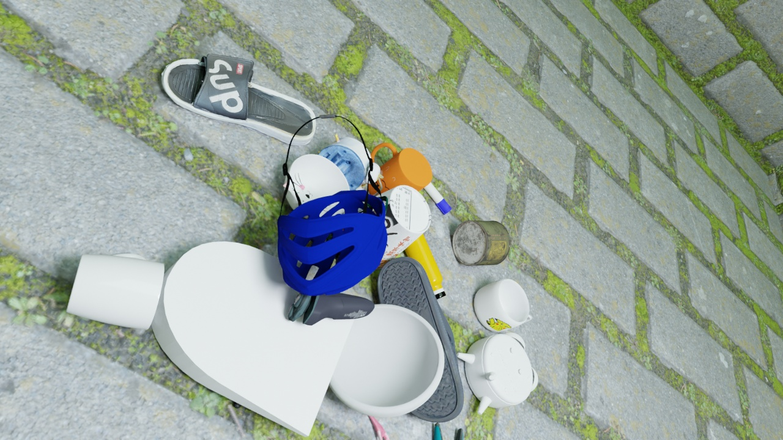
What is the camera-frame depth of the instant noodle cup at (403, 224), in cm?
94.6
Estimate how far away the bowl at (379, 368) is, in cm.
83.5
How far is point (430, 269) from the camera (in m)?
0.997
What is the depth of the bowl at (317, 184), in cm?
91.8
